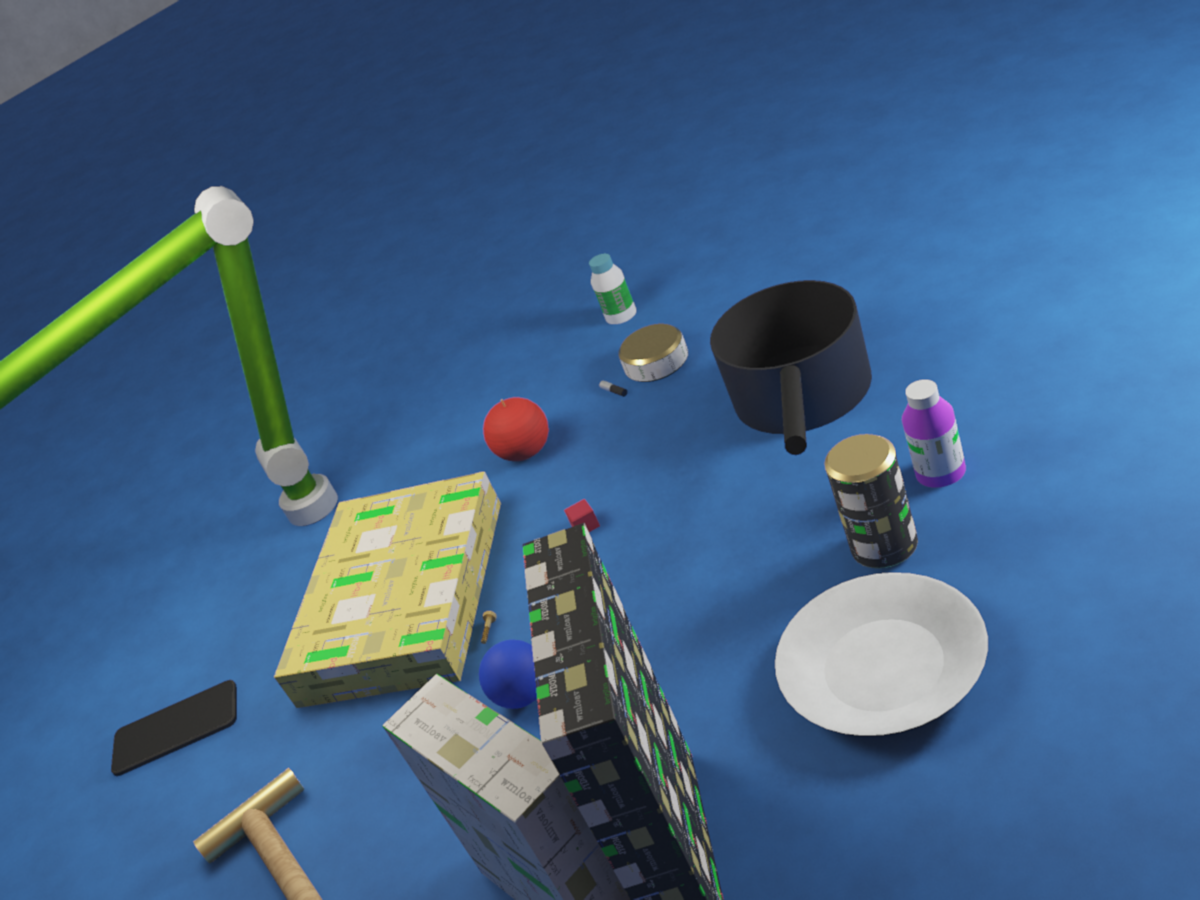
Which is closer: the point at (x=122, y=422), the pot at (x=786, y=338)? Answer: the pot at (x=786, y=338)
Give the depth of the box at (x=392, y=593) relative to the camera. Answer: approx. 1.4 m
Let me know the depth of the bolt at (x=488, y=619). Answer: approx. 1.4 m
Estimate how far from the lens the bottle at (x=932, y=436) is. Answer: approx. 1.3 m
